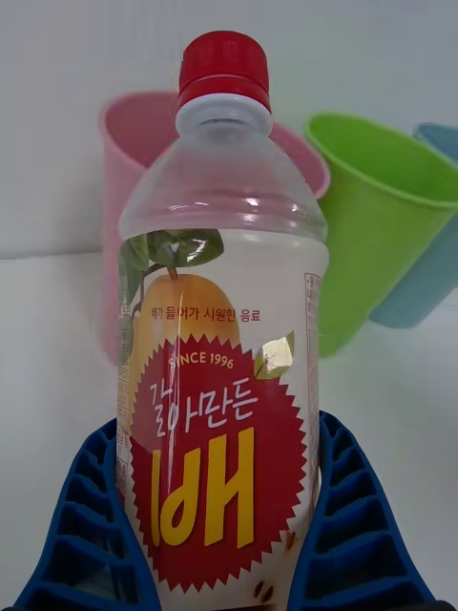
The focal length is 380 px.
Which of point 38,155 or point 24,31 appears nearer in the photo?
point 24,31

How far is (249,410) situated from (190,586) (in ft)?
0.146

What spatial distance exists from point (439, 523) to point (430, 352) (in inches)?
8.99

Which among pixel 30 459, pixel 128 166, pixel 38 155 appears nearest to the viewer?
pixel 128 166

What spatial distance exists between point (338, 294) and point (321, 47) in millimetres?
263

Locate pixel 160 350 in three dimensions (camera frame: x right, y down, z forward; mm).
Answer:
(-17, 11, 96)

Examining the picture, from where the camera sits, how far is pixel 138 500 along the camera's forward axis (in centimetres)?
9.7

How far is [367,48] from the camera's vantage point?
0.415 m

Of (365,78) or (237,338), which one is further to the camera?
(365,78)

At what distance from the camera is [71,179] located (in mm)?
392

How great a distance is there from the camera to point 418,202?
29.7 cm

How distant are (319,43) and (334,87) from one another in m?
0.056

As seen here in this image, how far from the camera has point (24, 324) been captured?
0.368 meters

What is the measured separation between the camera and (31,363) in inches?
13.52

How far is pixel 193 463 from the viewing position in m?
0.091

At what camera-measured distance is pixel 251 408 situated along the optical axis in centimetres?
9.4

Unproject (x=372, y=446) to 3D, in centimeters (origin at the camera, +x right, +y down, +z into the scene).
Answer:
(14.3, 13.7, 36.8)

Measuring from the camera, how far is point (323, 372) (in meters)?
0.425

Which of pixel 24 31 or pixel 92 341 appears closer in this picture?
pixel 24 31

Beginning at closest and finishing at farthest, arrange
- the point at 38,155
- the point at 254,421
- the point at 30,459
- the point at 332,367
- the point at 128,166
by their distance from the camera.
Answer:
the point at 254,421 → the point at 128,166 → the point at 30,459 → the point at 38,155 → the point at 332,367

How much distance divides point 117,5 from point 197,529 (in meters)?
0.378

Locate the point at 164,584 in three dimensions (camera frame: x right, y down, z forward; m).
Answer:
(-0.015, 0.068, 0.091)

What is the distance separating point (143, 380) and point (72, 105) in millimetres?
342
